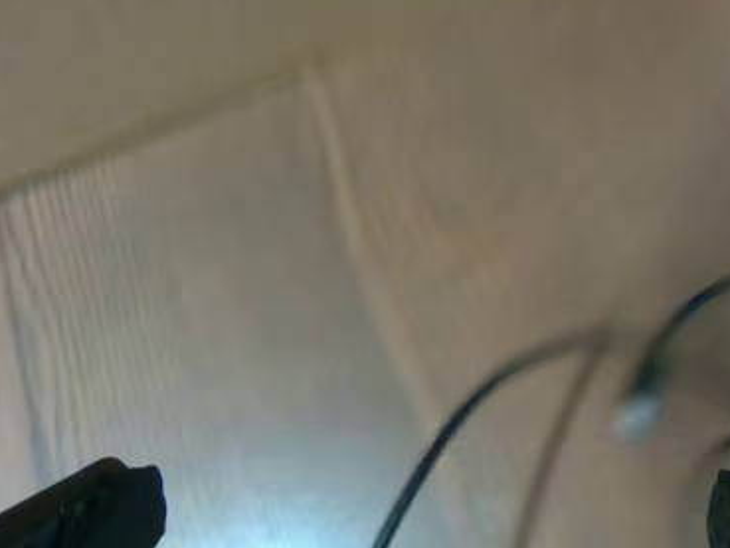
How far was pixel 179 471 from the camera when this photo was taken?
32.1cm

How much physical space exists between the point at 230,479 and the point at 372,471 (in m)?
0.07

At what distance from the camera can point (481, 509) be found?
0.28 metres

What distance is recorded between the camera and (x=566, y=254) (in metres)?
0.30

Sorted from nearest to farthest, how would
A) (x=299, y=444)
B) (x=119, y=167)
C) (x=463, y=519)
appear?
(x=463, y=519), (x=299, y=444), (x=119, y=167)

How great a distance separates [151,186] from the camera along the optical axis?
1.214 ft

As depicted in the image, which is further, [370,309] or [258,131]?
[258,131]

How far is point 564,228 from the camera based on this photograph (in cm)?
30.3

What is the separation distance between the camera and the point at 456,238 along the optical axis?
0.32 metres

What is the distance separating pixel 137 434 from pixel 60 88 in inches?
7.10

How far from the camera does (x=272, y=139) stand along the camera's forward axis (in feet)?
1.18

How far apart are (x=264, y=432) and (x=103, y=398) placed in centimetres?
8.9

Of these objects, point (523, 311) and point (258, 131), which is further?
point (258, 131)

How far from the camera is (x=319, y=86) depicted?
360 mm

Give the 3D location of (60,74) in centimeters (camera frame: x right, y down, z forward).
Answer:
(-15.1, -10.0, 33.8)

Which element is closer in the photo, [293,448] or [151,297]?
[293,448]

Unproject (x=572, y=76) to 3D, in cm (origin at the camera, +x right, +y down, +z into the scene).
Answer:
(10.8, -10.3, 32.2)

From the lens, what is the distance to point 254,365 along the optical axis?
32.6 centimetres

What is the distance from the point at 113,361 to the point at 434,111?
8.29 inches

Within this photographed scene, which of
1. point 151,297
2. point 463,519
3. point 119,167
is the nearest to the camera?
point 463,519

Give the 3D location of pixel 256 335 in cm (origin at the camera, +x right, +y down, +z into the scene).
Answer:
(-5.3, 3.1, 33.0)

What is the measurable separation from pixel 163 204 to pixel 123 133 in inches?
2.15

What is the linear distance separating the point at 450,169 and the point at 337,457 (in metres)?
0.15
